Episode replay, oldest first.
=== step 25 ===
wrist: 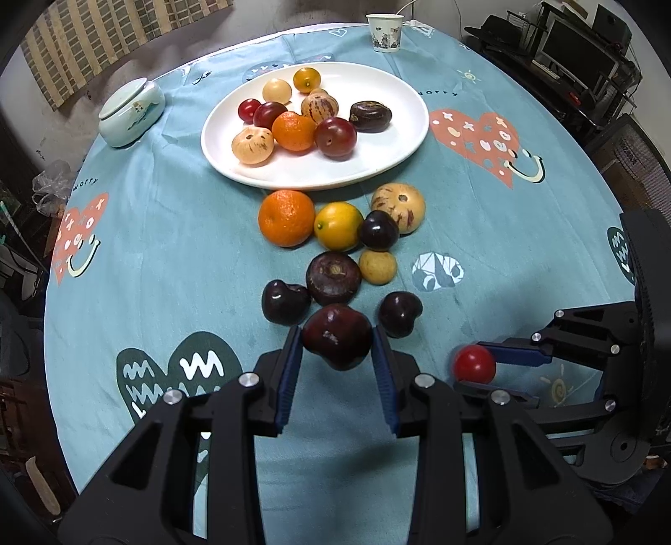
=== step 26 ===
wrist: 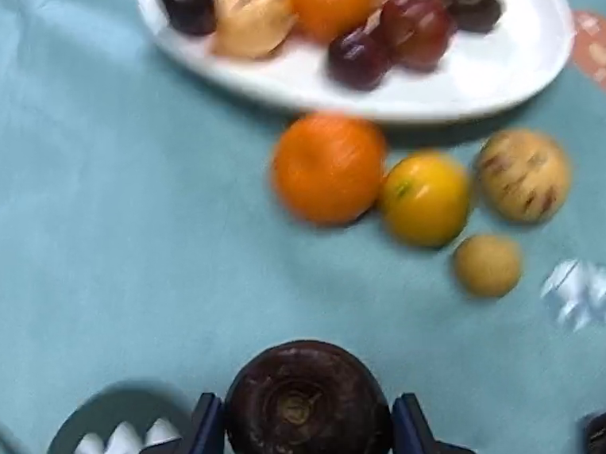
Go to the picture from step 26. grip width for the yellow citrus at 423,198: 1.4 inches
